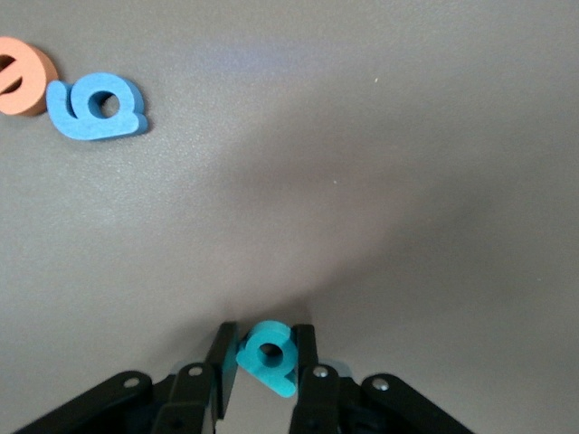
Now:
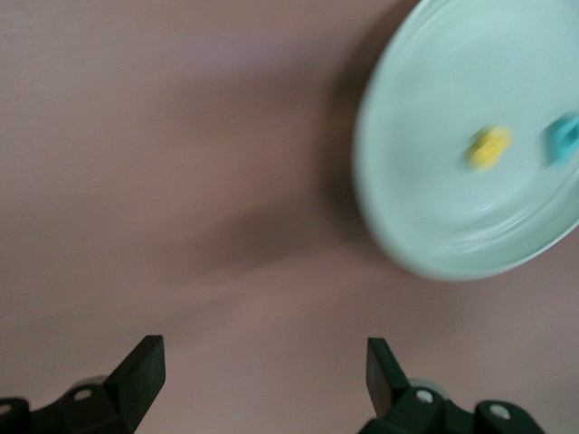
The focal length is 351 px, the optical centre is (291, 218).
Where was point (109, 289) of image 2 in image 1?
[406, 248]
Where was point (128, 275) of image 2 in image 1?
[431, 219]
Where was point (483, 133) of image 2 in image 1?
out of view
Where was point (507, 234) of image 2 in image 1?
out of view
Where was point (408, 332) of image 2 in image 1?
out of view
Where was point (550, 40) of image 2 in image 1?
out of view
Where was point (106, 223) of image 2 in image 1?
[400, 139]
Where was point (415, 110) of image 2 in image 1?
out of view
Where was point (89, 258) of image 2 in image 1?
[378, 198]
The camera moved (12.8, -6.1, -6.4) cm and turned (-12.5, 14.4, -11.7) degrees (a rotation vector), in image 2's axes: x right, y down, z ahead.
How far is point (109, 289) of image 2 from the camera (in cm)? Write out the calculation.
Same point in image 1: (406, 248)
Lens distortion: small
With the camera's turn undone = (406, 248) rotated by (12.5, -14.4, 11.7) degrees = (314, 185)
Parallax in x = 314 − 109 = 205 px
Pixels from centre = 314 − 291 = 23 px
Depth = (focal length × move right − pixels from centre × move ahead) ÷ parallax = (351 × 12.8 − 23 × (-6.4)) ÷ 205 = (4492.8 − (-147.2)) ÷ 205 = 4640 ÷ 205 = 22.6 cm
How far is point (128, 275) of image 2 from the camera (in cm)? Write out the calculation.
Same point in image 1: (431, 219)
Lens distortion: small
With the camera's turn undone = (431, 219) rotated by (12.5, -14.4, 11.7) degrees = (343, 162)
Parallax in x = 343 − 128 = 215 px
Pixels from centre = 343 − 291 = 52 px
Depth = (focal length × move right − pixels from centre × move ahead) ÷ parallax = (351 × 12.8 − 52 × (-6.4)) ÷ 215 = (4492.8 − (-332.8)) ÷ 215 = 4825.6 ÷ 215 = 22.4 cm
